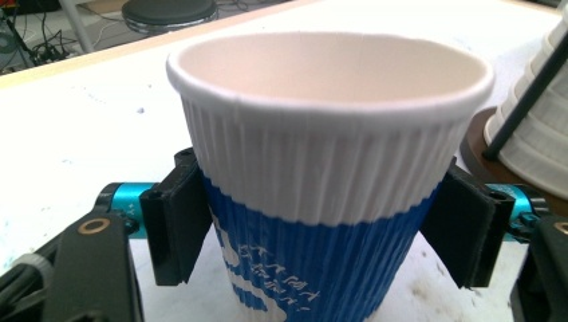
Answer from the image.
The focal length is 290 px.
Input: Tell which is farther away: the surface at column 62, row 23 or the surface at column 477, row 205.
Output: Of the pair the surface at column 62, row 23 and the surface at column 477, row 205, the one farther out is the surface at column 62, row 23.
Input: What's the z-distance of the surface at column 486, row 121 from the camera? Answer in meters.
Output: In this image, the depth of the surface at column 486, row 121 is roughly 0.189 m.
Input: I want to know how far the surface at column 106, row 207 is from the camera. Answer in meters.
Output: Measured from the camera, the surface at column 106, row 207 is 0.076 m away.
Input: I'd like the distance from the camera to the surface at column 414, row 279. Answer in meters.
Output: The distance from the camera to the surface at column 414, row 279 comes out to 0.130 m.
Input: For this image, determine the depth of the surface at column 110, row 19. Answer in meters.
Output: As far as I can tell, the surface at column 110, row 19 is 1.922 m from the camera.
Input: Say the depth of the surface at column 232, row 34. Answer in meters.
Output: The depth of the surface at column 232, row 34 is 0.311 m.
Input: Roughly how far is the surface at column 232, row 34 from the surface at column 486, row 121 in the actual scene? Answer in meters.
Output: A string stretched from the surface at column 232, row 34 to the surface at column 486, row 121 would measure 0.250 m.
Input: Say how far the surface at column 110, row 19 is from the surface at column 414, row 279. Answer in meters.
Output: The Euclidean distance from the surface at column 110, row 19 to the surface at column 414, row 279 measures 2.382 m.
